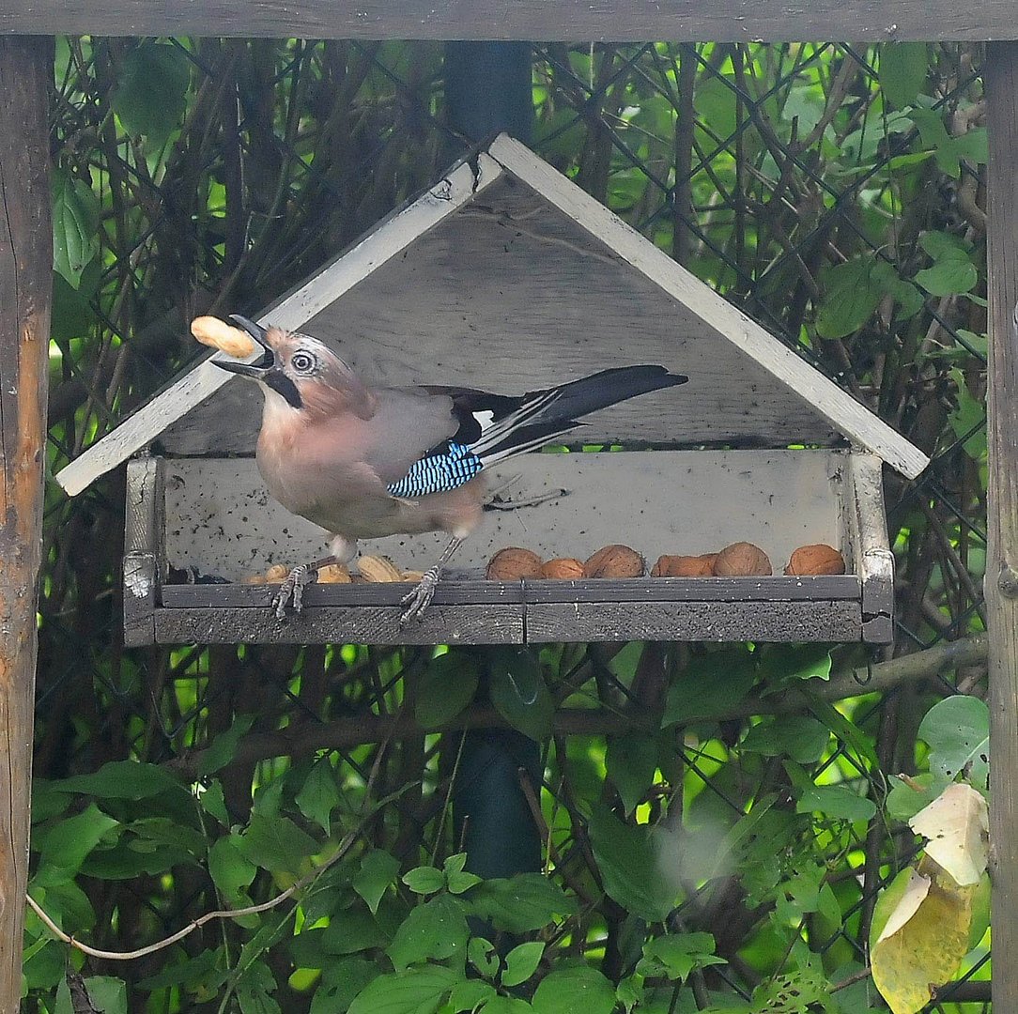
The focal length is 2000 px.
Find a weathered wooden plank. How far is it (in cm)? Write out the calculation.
Pixel: (512, 621)
Opposite edges: (156, 626), (858, 621)
Span in the image = √((858 - 156)² + (626 - 621)²) = 702 px
Real span ≈ 43.9 cm
Distance = focal length × real span / span in the image = 2000 × 43.9 / 702 = 125.1 cm
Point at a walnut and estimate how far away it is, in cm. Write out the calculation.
Pixel: (684, 566)
Opposite edges: (651, 571), (713, 564)
Span in the image = √((713 - 651)² + (571 - 564)²) = 62 px
Real span ≈ 4.4 cm
Distance = focal length × real span / span in the image = 2000 × 4.4 / 62 = 141.9 cm
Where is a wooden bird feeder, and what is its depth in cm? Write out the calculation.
Pixel: (529, 330)
Opposite edges: (58, 478), (907, 441)
Span in the image = √((907 - 58)² + (478 - 441)²) = 850 px
Real span ≈ 62.9 cm
Distance = focal length × real span / span in the image = 2000 × 62.9 / 850 = 148.0 cm
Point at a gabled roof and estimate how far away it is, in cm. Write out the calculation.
Pixel: (576, 214)
Opposite edges: (62, 470), (923, 458)
Span in the image = √((923 - 62)² + (470 - 458)²) = 861 px
Real span ≈ 56.5 cm
Distance = focal length × real span / span in the image = 2000 × 56.5 / 861 = 131.2 cm
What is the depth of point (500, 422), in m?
1.381
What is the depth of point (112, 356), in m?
1.597
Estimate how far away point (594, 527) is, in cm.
154.0
